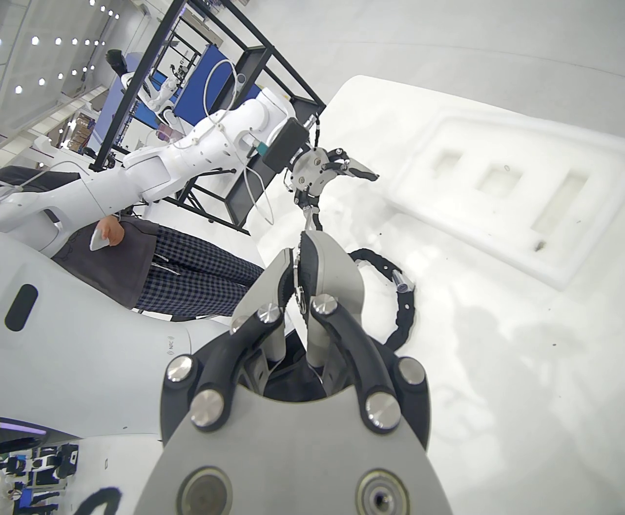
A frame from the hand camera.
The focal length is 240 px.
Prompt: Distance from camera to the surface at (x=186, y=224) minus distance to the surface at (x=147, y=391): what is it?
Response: Around 272.7 centimetres.

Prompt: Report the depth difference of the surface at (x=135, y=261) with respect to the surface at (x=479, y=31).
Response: Around -28.8 centimetres.

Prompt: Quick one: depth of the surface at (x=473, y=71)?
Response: Around 106.4 centimetres.

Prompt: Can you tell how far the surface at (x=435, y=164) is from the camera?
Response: Around 41.7 centimetres.

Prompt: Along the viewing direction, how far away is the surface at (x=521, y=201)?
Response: Around 31.1 centimetres.

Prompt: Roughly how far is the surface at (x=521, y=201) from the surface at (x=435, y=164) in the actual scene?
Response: Around 15.4 centimetres.

